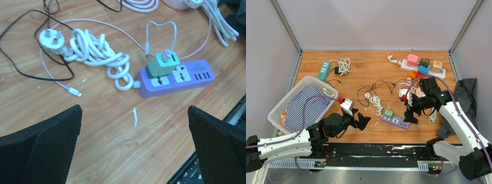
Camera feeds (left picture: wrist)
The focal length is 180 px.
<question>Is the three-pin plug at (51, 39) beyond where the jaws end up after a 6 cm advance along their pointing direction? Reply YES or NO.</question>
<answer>YES.</answer>
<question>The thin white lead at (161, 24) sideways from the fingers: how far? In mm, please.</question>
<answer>Right by 58 mm.</answer>
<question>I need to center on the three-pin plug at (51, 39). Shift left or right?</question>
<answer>Left.</answer>
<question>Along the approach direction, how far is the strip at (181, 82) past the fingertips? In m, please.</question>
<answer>0.135 m.</answer>
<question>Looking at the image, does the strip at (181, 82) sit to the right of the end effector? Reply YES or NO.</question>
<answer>YES.</answer>
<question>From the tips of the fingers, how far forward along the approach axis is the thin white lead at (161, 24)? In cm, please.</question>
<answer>29.5 cm.</answer>
